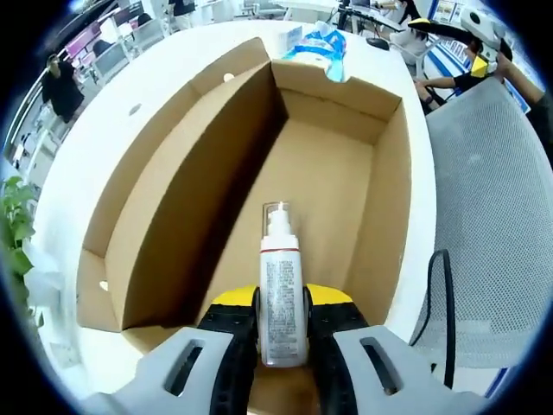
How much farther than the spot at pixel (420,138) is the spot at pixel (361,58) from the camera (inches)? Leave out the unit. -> 3.8
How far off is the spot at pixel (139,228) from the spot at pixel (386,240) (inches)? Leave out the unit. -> 7.0
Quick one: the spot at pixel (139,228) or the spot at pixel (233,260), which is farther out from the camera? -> spot at pixel (233,260)
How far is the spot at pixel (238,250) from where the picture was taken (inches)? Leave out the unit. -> 6.9
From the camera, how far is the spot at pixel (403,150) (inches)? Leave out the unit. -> 5.0
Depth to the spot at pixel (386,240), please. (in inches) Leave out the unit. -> 4.6
